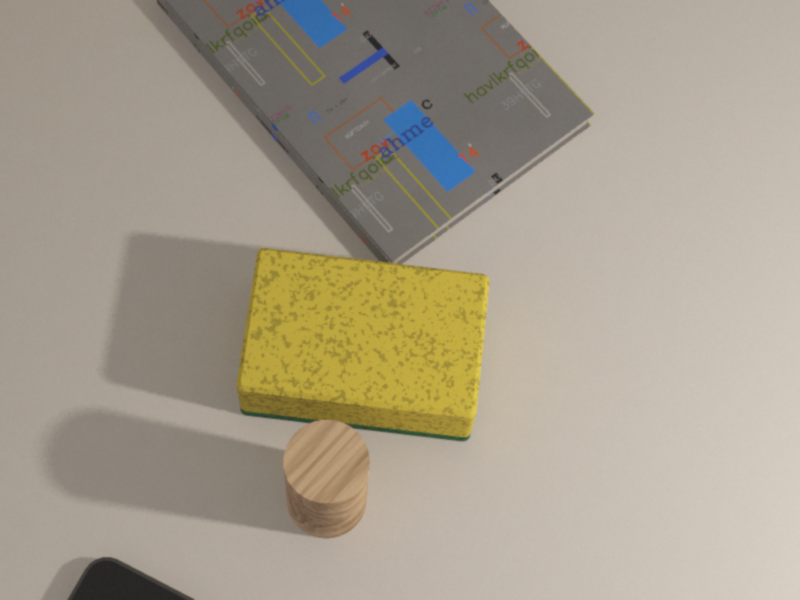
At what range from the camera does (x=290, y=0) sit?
0.855 meters

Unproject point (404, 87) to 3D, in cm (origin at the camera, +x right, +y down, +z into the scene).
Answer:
(0.2, -10.5, 83.9)

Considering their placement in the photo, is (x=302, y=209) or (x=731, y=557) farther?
(x=302, y=209)

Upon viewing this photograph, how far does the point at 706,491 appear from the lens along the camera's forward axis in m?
0.783

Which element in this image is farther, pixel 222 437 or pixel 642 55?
pixel 642 55

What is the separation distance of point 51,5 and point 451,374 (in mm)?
292

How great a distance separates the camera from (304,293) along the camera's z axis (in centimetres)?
76.9

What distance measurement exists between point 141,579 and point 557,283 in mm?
241

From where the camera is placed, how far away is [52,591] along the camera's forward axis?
0.754m

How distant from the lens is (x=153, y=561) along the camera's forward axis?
2.495ft

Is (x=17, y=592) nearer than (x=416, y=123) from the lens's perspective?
Yes

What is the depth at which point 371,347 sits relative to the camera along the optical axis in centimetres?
76.1

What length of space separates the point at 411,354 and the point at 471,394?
3.3cm

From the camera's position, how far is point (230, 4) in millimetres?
852

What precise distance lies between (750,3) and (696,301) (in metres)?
0.172

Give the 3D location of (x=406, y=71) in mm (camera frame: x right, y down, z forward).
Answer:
(3, -114, 842)

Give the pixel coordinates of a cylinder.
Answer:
(326, 478)

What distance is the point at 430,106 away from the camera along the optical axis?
2.742 ft
